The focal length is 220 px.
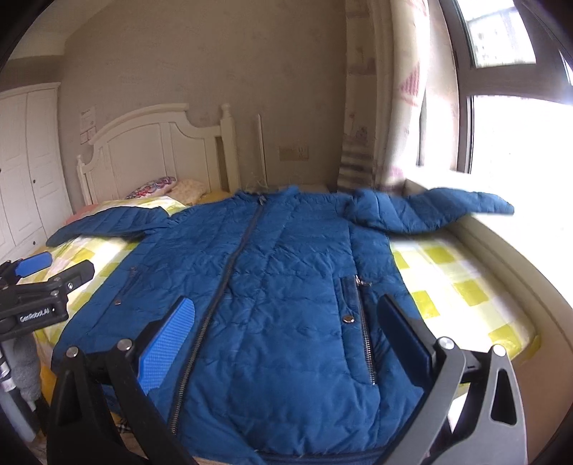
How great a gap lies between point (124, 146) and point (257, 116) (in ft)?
3.315

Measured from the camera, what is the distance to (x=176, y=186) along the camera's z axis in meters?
1.199

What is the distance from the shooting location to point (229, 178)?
131.2 centimetres

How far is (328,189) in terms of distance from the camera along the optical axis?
4.463ft

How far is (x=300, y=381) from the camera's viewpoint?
0.546 feet

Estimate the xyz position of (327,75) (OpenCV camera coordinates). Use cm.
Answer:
(25.0, -94.7, 103.6)

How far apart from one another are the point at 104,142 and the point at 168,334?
1920 mm

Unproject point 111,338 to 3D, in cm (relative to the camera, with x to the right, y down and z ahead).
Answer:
(-22.6, 13.2, 20.1)

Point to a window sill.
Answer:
[519,258]

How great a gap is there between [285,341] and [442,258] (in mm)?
330

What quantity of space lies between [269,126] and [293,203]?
852mm

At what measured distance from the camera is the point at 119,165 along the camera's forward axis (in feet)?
4.209

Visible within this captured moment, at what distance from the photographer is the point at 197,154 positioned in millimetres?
1254

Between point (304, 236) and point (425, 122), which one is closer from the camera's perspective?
point (304, 236)

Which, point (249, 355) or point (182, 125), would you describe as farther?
point (182, 125)

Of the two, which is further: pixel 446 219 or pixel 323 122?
pixel 323 122

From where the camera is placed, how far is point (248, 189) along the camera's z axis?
1.345 meters

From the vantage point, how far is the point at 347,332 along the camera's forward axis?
0.729ft
